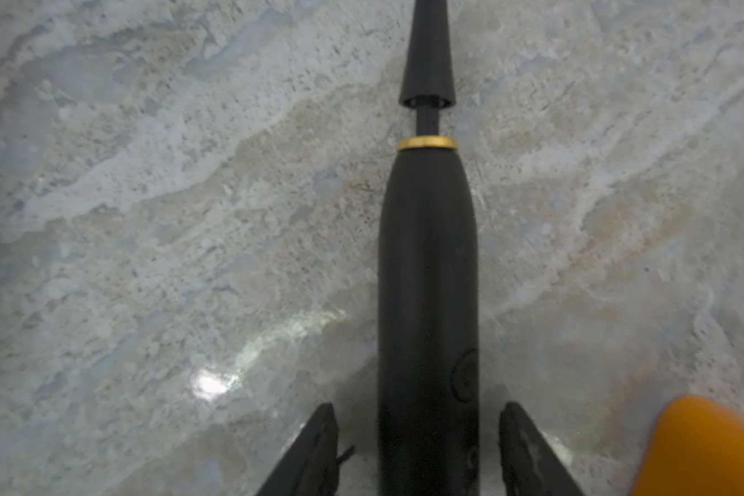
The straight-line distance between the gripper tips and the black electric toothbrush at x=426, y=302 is 0.034 meters.
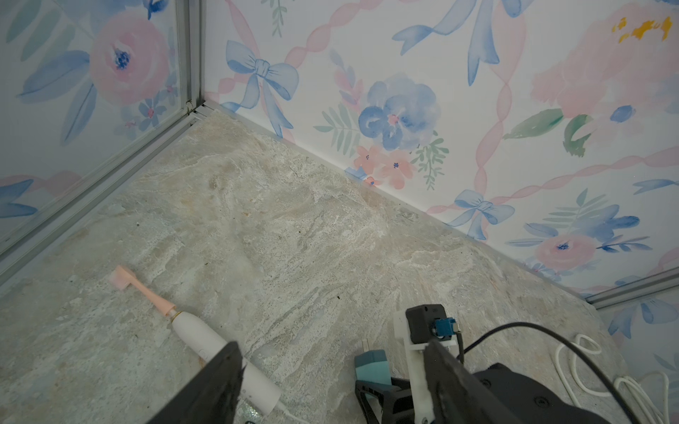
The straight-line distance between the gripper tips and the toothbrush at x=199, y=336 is 0.232 meters.
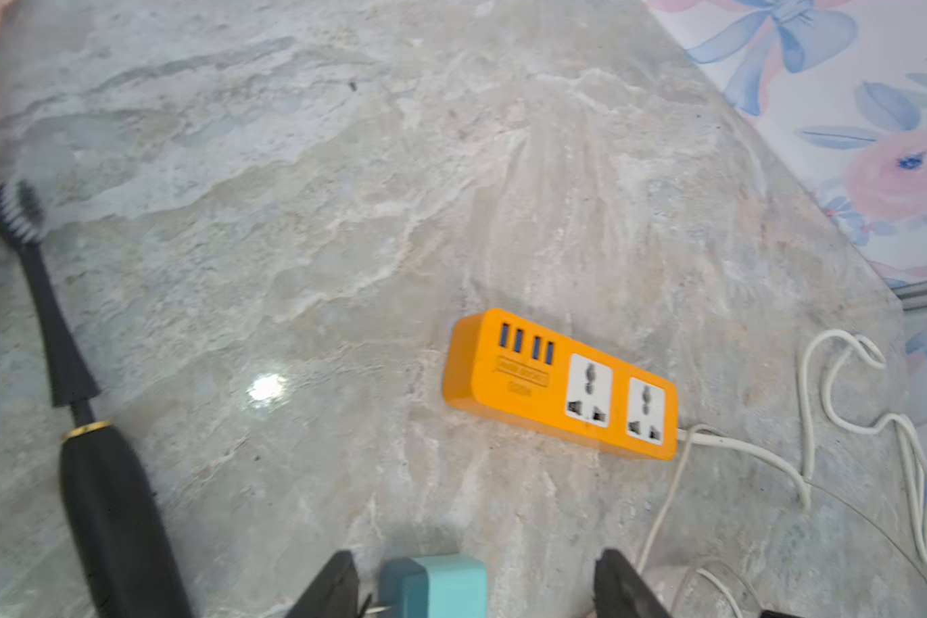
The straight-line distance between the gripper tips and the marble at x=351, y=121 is 0.224 meters.
